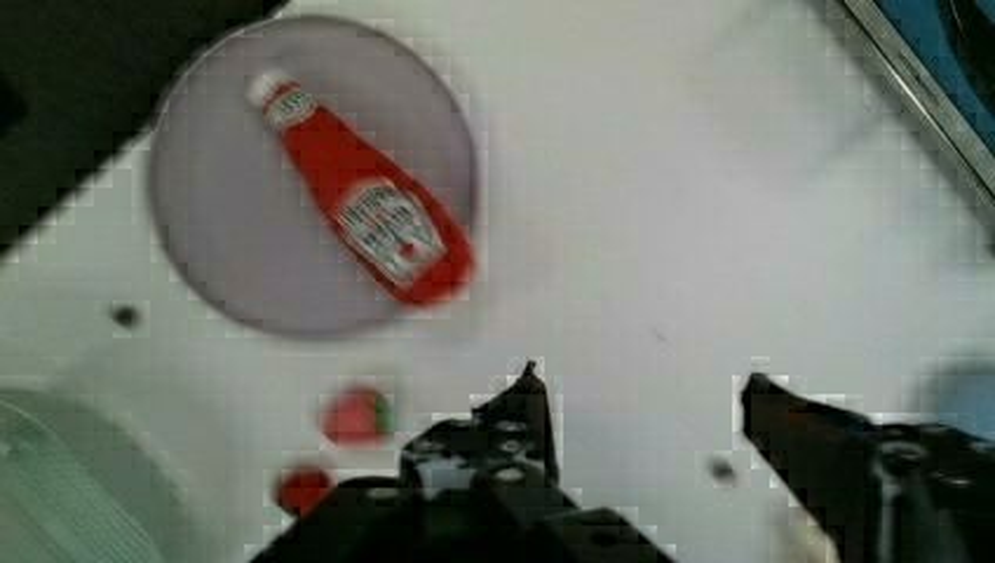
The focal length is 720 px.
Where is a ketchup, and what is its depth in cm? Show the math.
Position in the image: (362, 212)
Endpoints: (253, 85), (457, 289)
Apparent span = sqrt((457 - 253)**2 + (289 - 85)**2) = 288 px
Physical span ~ 21.3 cm
Distance = focal length * physical span / apparent span = 720 * 21.3 / 288 = 53.2 cm
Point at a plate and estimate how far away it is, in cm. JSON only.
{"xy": [219, 198], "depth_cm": 53.4}
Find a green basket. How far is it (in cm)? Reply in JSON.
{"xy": [64, 493], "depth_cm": 54.9}
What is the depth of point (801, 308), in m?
0.571
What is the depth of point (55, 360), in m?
0.547
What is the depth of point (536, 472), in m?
0.111
